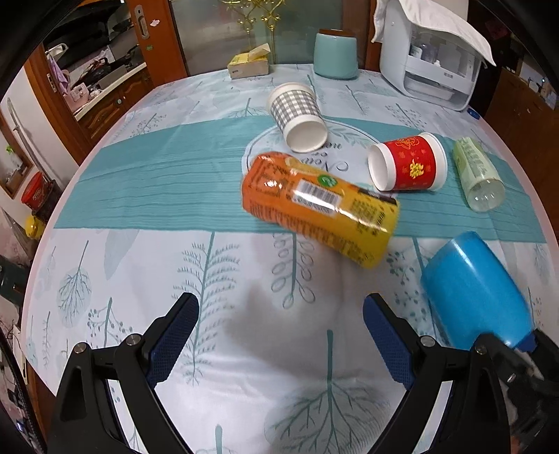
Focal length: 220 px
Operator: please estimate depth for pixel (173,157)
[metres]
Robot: Roughly 0.280 metres.
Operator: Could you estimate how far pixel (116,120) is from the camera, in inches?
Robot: About 38.7 inches from the camera.
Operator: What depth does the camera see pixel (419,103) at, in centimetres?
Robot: Maybe 35.8 centimetres.
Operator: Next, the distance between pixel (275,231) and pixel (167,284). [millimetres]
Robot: Looks like 117 millimetres.
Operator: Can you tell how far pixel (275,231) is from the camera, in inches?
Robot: 8.1 inches, roughly.
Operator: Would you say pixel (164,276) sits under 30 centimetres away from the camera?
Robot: Yep
